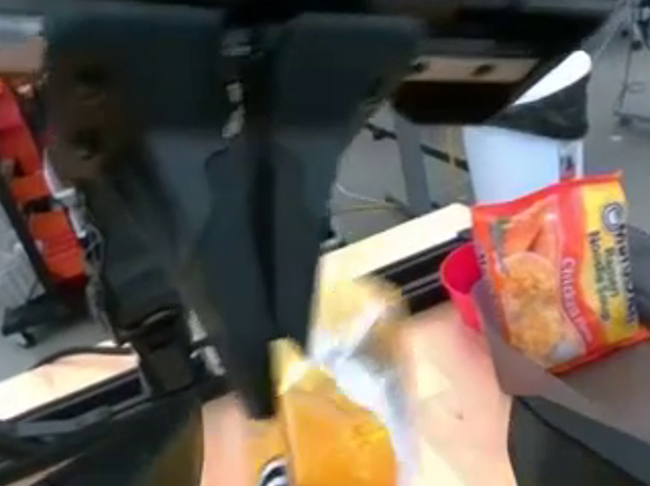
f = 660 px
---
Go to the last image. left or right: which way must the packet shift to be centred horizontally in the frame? left
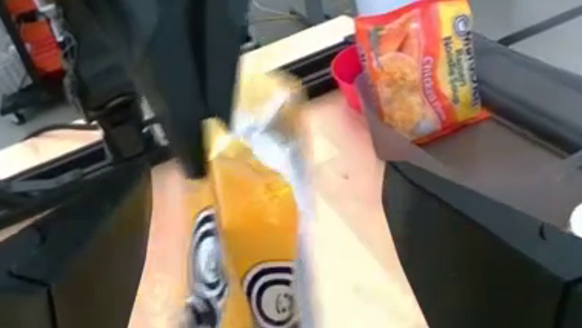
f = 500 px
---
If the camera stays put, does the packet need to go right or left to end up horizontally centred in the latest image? left
